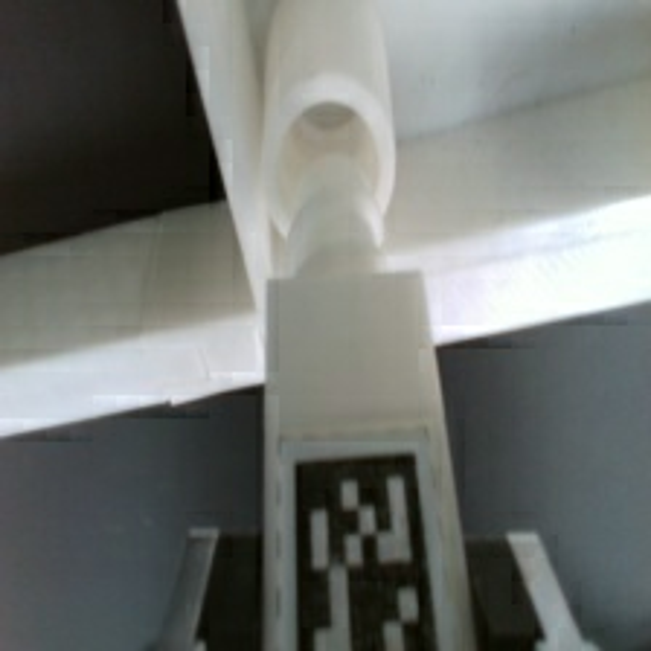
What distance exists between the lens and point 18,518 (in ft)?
0.84

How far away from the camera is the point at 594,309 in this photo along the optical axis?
0.14 metres

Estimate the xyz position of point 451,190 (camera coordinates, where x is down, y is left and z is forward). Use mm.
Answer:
(-21, -35, 132)

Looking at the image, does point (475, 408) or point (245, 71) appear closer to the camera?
point (245, 71)

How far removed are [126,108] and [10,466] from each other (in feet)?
0.51

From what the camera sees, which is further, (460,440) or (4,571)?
(4,571)

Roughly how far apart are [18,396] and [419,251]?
0.429ft

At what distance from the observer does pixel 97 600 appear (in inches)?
12.23

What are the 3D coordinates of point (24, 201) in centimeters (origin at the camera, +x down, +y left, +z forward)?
(-2.2, 10.1, 15.3)

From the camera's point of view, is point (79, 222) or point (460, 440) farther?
point (460, 440)

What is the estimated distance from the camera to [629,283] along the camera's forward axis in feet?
0.44

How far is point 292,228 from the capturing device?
10.1 cm

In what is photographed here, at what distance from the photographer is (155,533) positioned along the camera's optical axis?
0.27m

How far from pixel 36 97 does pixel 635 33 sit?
172 mm

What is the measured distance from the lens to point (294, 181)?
119 mm

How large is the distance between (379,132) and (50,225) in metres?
0.12

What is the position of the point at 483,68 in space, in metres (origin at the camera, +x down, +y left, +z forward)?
(-0.041, -0.044, 0.132)

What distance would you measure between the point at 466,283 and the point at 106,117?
0.363 feet

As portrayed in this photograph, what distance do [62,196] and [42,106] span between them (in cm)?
2.0

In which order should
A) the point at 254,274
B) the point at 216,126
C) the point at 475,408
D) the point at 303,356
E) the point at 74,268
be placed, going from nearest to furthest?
the point at 303,356 → the point at 216,126 → the point at 254,274 → the point at 74,268 → the point at 475,408

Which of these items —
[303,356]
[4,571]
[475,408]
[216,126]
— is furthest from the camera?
[4,571]

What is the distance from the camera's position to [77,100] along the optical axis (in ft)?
0.45

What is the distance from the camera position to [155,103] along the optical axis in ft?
0.45
